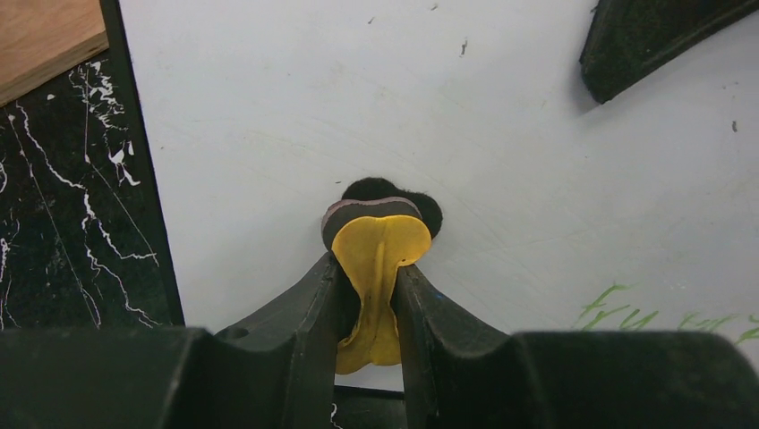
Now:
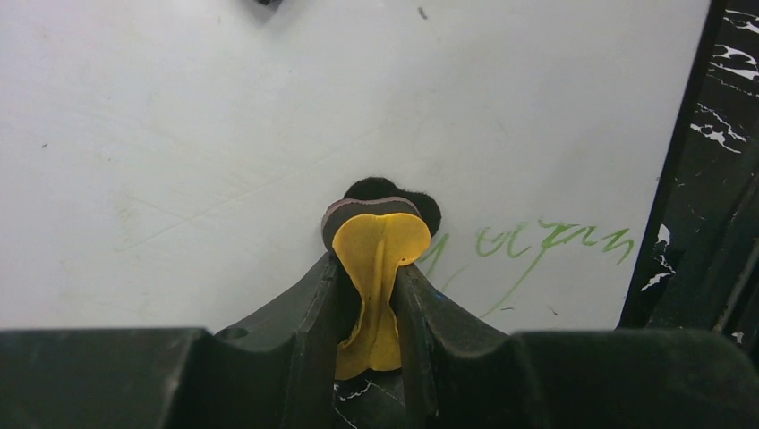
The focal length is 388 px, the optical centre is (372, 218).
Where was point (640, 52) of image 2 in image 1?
out of view
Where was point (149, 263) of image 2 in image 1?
hidden
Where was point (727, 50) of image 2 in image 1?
out of view
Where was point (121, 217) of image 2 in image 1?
hidden
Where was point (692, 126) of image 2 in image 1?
out of view
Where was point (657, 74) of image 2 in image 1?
out of view
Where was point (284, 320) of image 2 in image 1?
on the gripper
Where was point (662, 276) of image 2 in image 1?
out of view
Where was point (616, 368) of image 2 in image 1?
on the gripper
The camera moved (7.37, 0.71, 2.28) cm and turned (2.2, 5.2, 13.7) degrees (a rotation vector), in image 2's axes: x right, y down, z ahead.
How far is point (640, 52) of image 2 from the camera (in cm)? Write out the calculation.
Match in image 1: out of view, so can't triangulate
Estimated depth ≈ 13.3 cm
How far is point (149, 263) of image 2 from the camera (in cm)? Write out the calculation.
Match in image 1: hidden, so can't triangulate
Estimated depth ≈ 13.2 cm
